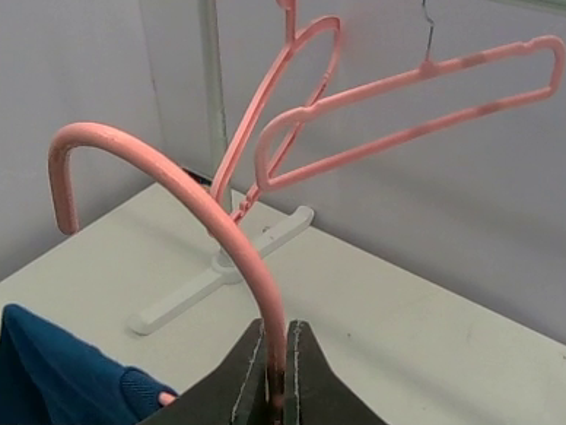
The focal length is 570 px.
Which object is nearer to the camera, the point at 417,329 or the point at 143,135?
the point at 417,329

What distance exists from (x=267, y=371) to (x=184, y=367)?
2.316ft

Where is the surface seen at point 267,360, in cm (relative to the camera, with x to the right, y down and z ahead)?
(-0.3, 3.0, 11.4)

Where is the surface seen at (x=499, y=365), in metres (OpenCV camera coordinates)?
(0.301, 0.212, 0.764)

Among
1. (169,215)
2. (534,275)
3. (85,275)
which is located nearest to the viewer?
(534,275)

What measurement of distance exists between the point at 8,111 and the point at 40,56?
95mm

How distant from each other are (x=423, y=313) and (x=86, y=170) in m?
0.62

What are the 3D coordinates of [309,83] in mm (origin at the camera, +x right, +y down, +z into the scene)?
(41, -189, 872)

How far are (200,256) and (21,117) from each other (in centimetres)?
34.2

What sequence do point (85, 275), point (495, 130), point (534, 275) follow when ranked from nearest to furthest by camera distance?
point (495, 130)
point (534, 275)
point (85, 275)

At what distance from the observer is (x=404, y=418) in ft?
2.31

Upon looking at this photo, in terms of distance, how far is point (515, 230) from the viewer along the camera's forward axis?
0.77 meters

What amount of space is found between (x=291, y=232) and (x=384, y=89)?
0.51 m

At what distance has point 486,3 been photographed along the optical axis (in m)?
0.65

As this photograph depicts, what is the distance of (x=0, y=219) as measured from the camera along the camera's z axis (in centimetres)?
91.9

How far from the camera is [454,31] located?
691mm

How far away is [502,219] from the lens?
77.7cm

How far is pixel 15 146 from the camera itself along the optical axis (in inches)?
35.29

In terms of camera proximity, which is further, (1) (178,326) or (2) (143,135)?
(2) (143,135)

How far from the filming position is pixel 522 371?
75.4 cm

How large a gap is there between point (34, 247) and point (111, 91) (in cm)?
29.7

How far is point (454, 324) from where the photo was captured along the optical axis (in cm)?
82.4

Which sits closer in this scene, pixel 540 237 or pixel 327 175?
pixel 540 237
